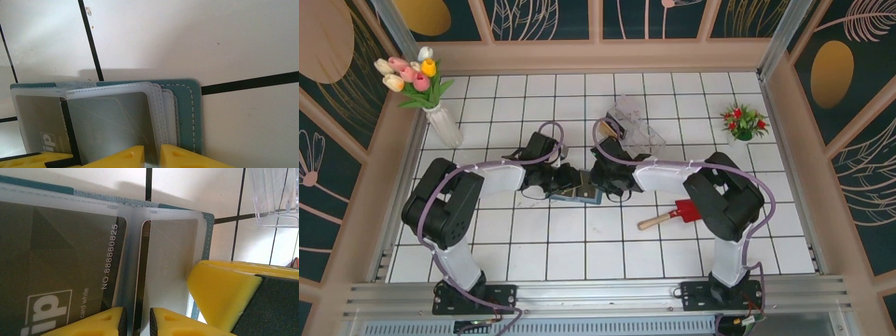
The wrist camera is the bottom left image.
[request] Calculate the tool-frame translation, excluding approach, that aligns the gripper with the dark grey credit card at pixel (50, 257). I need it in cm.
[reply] left by 2.9 and up by 4.0
